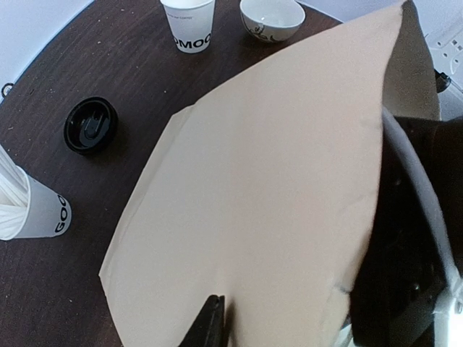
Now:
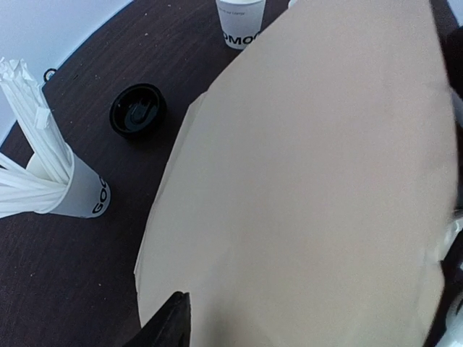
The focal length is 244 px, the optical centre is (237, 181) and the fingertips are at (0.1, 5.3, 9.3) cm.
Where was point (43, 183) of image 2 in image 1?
[5, 209]
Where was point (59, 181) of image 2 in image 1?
[20, 204]
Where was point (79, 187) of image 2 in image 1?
[39, 209]
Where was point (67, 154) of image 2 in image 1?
[22, 180]
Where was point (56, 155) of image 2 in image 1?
[12, 182]
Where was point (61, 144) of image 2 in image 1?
[15, 171]
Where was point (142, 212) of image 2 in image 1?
[102, 227]
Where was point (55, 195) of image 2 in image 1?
[17, 220]
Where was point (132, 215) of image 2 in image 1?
[93, 231]
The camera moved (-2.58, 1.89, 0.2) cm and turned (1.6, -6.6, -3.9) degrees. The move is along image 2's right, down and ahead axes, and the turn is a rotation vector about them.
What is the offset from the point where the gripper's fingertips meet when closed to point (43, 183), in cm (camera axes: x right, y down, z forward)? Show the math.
Match in image 1: (5, 209)
Lens distortion: too large to triangulate
Depth by eye ≈ 21.8 cm
Right of the camera ≈ -22.2 cm
Down from the camera ≈ 0.3 cm
Offset = (right, down, depth) − fingertips = (-22.2, 0.3, 21.8) − (0.1, 5.3, 9.3) = (-22.3, -5.0, 12.5) cm
Between the fingers? no
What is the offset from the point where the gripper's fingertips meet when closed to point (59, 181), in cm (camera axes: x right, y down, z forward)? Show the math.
Match in image 1: (20, 204)
Lens distortion: too large to triangulate
Depth by eye ≈ 21.7 cm
Right of the camera ≈ -19.4 cm
Down from the camera ≈ 0.0 cm
Offset = (right, down, depth) − fingertips = (-19.4, 0.0, 21.7) − (0.1, 5.3, 9.3) = (-19.5, -5.3, 12.4) cm
Between the fingers? no
